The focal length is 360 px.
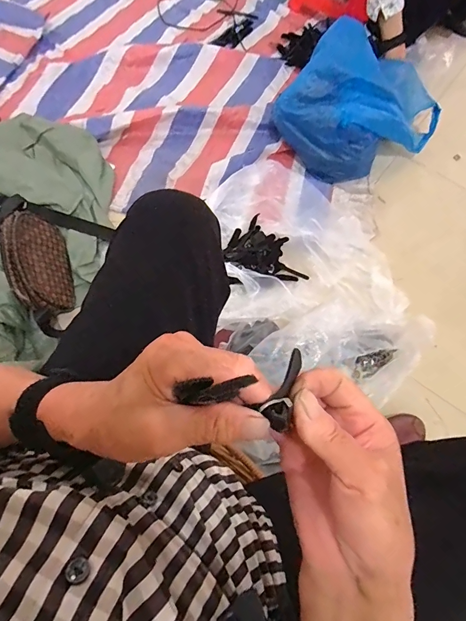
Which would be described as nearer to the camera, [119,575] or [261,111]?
[119,575]

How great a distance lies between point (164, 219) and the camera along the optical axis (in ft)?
1.47

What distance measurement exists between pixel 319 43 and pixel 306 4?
61.3 centimetres

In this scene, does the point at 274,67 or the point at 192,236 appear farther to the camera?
the point at 274,67

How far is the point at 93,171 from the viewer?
3.287 ft

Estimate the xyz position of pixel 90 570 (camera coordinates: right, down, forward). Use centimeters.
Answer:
(-7.2, 13.2, 18.3)

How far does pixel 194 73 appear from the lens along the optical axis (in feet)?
3.91

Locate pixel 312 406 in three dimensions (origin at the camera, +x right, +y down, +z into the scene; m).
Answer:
(0.044, 0.053, 0.200)

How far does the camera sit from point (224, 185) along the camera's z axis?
0.92m

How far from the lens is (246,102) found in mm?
1186

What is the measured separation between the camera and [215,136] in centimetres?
109.2

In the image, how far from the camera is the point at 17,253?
2.461ft

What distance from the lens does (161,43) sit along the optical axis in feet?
4.11

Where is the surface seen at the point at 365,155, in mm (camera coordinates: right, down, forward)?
(361, -425, 987)

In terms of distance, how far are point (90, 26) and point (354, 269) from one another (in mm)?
1298

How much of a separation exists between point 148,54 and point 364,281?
1.03m

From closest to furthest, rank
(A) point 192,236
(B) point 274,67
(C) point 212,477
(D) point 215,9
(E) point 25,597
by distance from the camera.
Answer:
(E) point 25,597
(C) point 212,477
(A) point 192,236
(B) point 274,67
(D) point 215,9

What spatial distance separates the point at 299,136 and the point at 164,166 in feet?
1.31

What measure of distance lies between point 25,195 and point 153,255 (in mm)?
666

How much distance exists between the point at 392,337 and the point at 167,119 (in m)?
0.87

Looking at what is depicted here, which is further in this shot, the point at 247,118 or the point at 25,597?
the point at 247,118

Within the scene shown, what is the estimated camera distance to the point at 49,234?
842 mm

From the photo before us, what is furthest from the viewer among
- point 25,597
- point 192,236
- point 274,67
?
point 274,67
